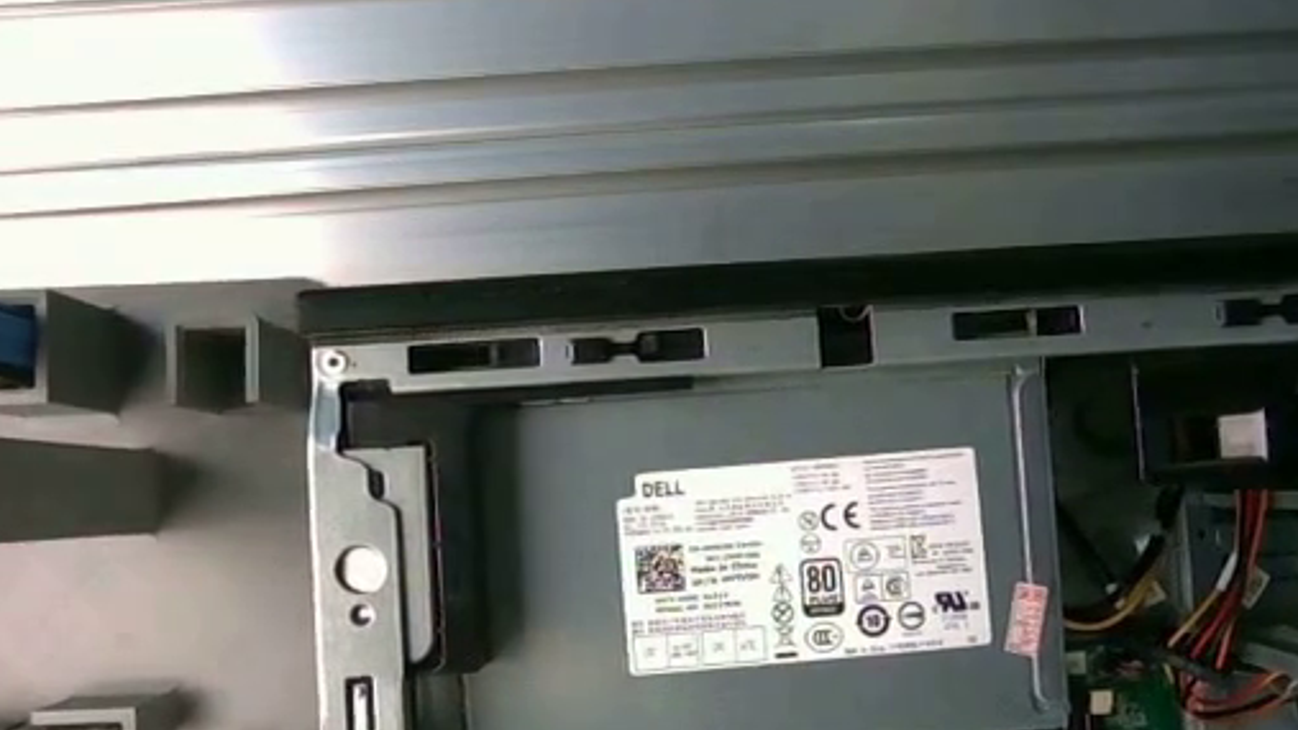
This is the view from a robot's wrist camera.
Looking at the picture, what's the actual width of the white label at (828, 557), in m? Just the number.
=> 0.042
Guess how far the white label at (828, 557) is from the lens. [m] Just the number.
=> 0.216
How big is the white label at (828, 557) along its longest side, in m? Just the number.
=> 0.076
